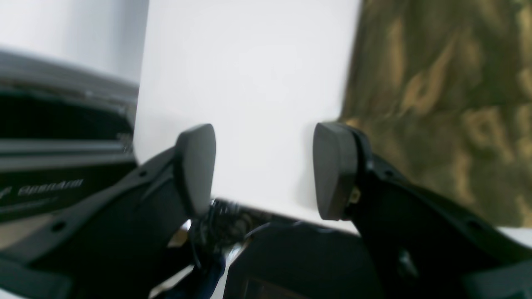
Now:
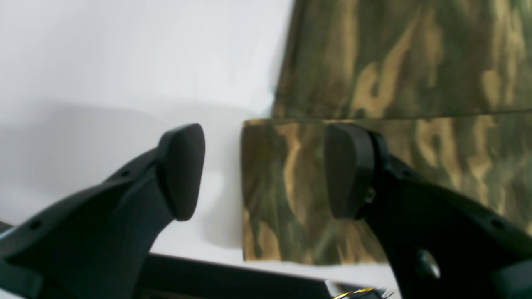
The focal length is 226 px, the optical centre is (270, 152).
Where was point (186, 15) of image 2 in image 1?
[286, 60]
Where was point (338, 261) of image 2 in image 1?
hidden
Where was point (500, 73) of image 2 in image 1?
out of view
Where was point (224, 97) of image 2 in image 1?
[308, 107]
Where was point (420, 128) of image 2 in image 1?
[467, 119]
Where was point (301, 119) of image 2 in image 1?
[361, 117]
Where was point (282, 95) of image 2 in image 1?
[347, 103]
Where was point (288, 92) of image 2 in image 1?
[352, 100]
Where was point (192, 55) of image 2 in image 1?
[289, 84]
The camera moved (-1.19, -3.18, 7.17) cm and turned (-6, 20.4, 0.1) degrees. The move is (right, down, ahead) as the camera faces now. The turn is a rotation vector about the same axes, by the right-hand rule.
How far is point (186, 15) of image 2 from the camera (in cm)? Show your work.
Same point in image 1: (286, 60)
Lens distortion: small
With the camera's turn undone = (286, 60) rotated by (6, -20.4, -0.1) degrees = (202, 26)
Parallax in x = 202 - 186 = 16 px
Pixels from centre = 202 - 270 = -68 px
Depth = (focal length · move right - pixels from centre · move ahead) / parallax = (226 · (-1.19) - (-68) · 7.17) / 16 = (-268.94 - (-487.56)) / 16 = 218.62 / 16 = 13.7 cm
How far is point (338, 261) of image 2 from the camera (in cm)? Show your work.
Same point in image 1: hidden, so can't triangulate
Estimated depth ≈ 15.2 cm
